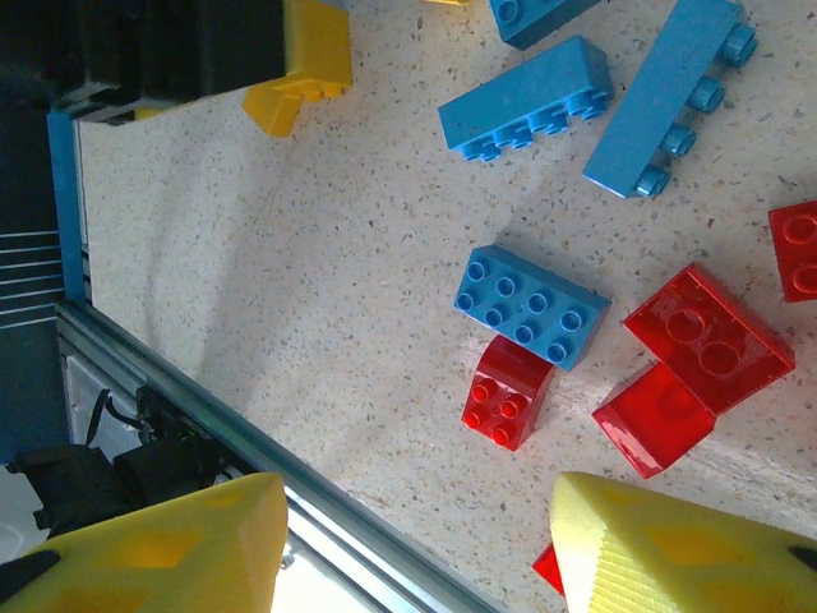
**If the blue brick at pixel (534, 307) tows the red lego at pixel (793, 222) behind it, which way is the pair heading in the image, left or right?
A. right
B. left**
B.

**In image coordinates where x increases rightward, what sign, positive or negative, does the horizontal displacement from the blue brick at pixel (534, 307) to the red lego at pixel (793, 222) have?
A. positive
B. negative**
A.

